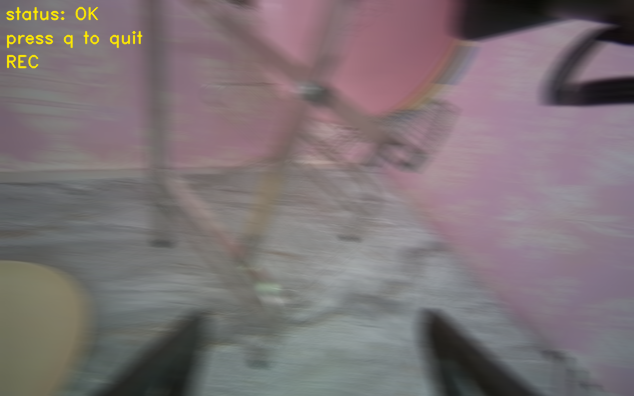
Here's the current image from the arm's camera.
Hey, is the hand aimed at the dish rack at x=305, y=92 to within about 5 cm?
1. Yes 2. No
2. No

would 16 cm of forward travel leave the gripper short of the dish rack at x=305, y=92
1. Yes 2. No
2. No

